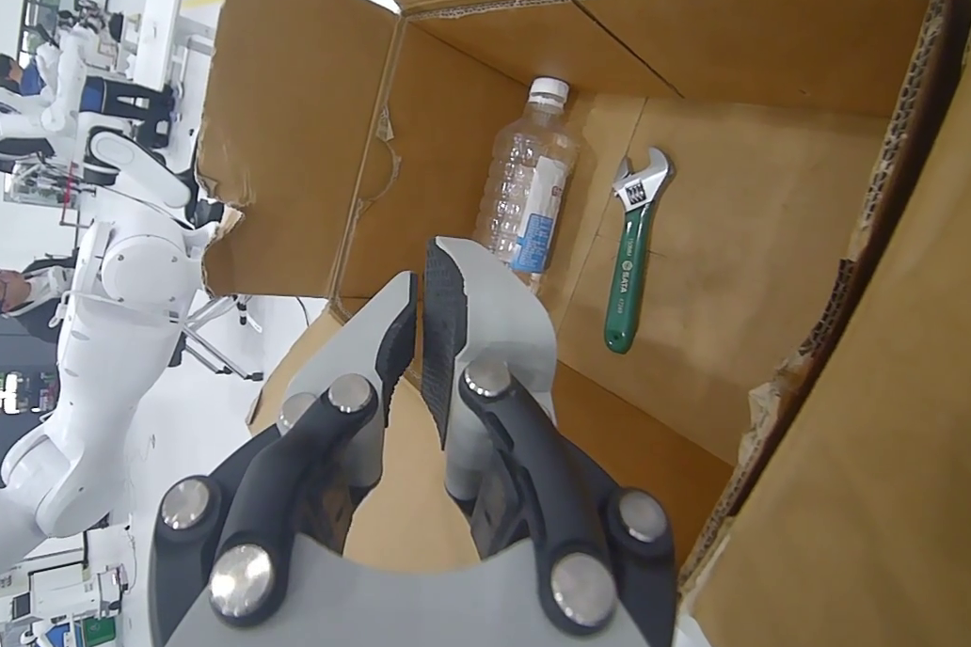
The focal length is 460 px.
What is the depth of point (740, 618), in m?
0.145
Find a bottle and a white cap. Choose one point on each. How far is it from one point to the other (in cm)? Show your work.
Bottle: at (534, 149), depth: about 37.3 cm
White cap: at (547, 90), depth: about 37.0 cm
Offset in the image plane: about 4.9 cm
Depth offset = 37.3 - 37.0 = 0.3 cm
Total distance = sqrt(offset in the image plane^2 + depth offset^2) = sqrt(4.9^2 + 0.3^2) = 4.9 cm
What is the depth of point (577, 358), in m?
0.378
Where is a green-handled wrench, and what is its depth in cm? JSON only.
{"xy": [639, 190], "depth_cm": 33.7}
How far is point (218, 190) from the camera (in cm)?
31.1
